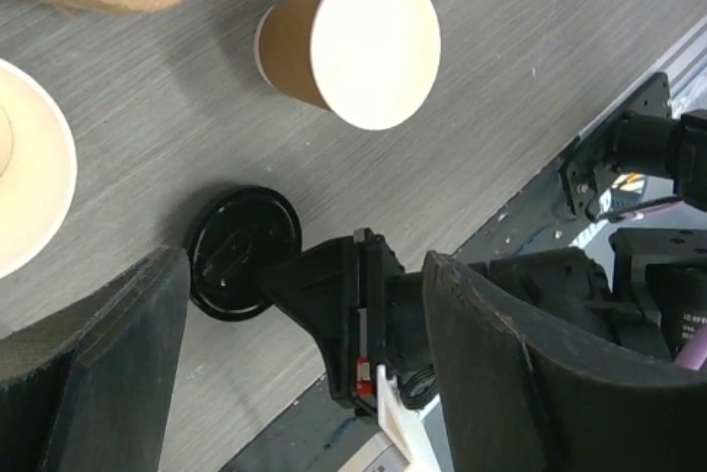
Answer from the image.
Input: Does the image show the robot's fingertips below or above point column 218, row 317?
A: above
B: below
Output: A
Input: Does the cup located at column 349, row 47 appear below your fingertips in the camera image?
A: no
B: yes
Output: A
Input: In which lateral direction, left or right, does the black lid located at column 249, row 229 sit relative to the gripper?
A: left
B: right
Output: A
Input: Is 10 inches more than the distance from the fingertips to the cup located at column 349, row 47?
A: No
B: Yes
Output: B
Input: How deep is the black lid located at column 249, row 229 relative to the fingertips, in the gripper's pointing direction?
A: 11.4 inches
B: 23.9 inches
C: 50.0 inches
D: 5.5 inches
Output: D
